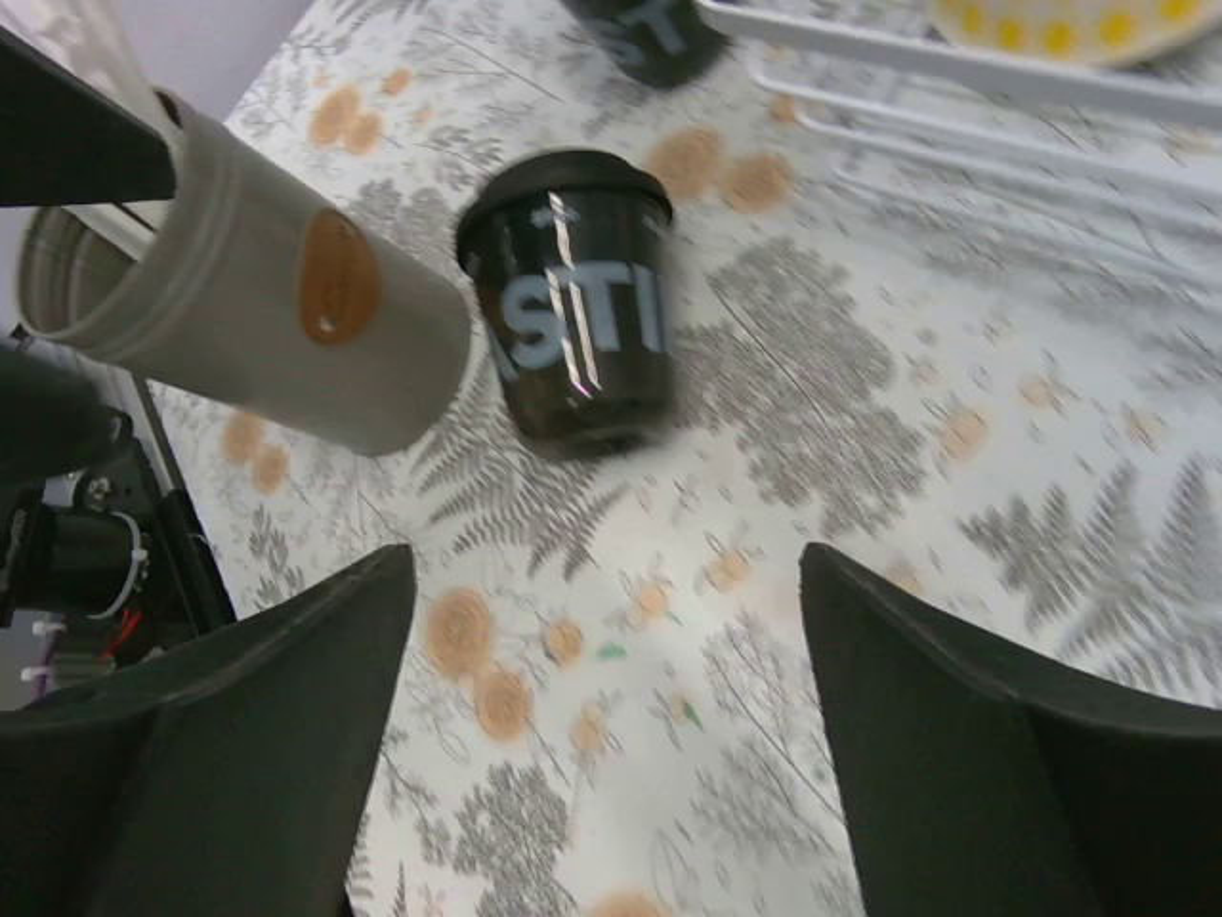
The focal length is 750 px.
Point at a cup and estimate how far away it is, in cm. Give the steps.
Location: (562, 237)
Endpoints: (564, 151), (564, 455)
Size in pixels = 455 − 151 = 304 px
Actual size ≈ 11.3 cm
Distance from the camera = focal length × actual size / size in pixels = 750 × 11.3 / 304 = 27.9 cm
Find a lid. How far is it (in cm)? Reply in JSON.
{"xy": [566, 170], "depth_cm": 27.4}
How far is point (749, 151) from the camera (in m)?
0.330
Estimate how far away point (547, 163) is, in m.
0.276
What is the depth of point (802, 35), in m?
0.193
